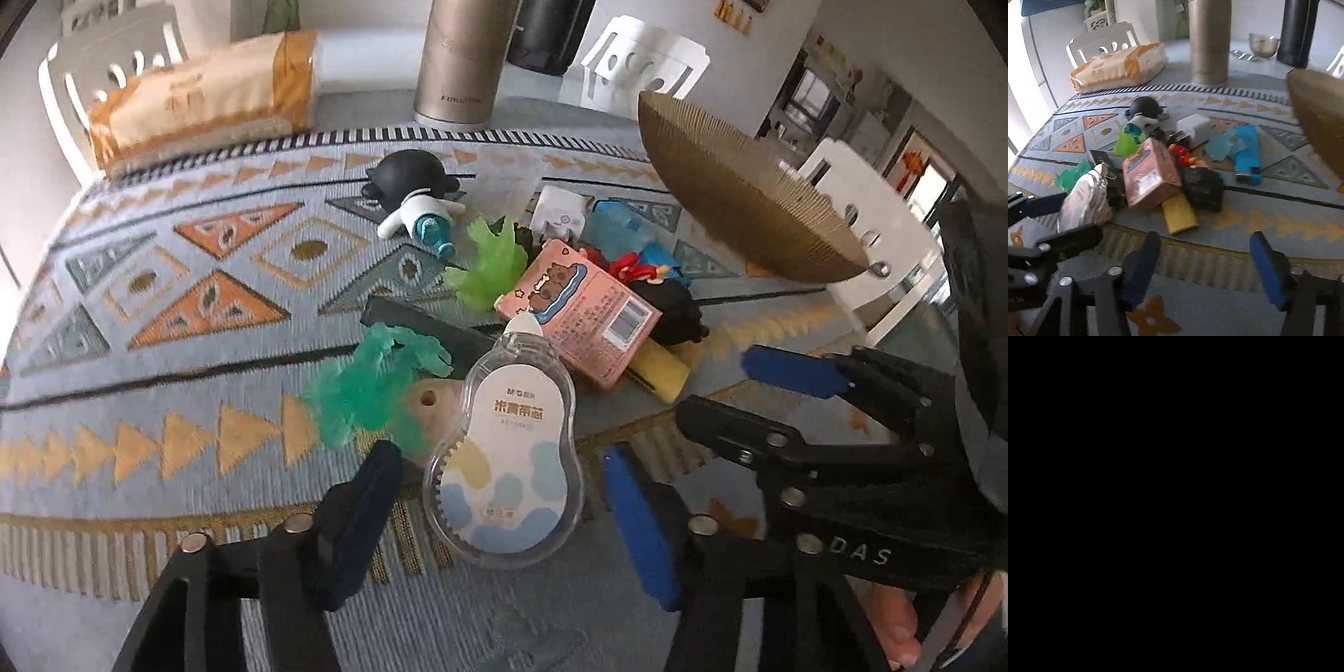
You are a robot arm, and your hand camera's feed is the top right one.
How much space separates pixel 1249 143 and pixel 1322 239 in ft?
0.384

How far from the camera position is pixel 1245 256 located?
111 mm

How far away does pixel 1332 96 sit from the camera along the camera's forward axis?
19.7cm

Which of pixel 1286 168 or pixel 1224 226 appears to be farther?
pixel 1286 168

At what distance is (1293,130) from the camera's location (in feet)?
0.651

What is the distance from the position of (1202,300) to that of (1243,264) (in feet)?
0.130

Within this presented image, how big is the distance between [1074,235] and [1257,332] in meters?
0.137

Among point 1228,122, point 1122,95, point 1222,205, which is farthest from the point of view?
point 1122,95

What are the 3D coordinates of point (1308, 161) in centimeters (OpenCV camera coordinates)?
(14.6, -1.2, 16.1)

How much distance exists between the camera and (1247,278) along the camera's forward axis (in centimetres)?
10.0

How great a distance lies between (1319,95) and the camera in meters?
0.198

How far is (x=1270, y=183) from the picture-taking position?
5.92 inches

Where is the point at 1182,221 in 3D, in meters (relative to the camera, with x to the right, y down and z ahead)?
(0.005, 0.039, 0.128)

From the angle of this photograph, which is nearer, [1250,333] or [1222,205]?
[1250,333]

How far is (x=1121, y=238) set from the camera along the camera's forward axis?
13.8 centimetres

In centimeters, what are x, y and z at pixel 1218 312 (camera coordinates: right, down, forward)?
(2.4, 9.4, 8.8)

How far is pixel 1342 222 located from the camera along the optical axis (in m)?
0.106

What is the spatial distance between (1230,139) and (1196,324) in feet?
0.543

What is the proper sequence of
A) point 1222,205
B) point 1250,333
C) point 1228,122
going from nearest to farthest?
point 1250,333 < point 1222,205 < point 1228,122

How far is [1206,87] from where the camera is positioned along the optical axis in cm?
30.3

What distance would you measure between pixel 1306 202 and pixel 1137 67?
334 millimetres

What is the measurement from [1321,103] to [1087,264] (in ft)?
1.191

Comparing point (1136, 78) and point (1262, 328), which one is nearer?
point (1262, 328)
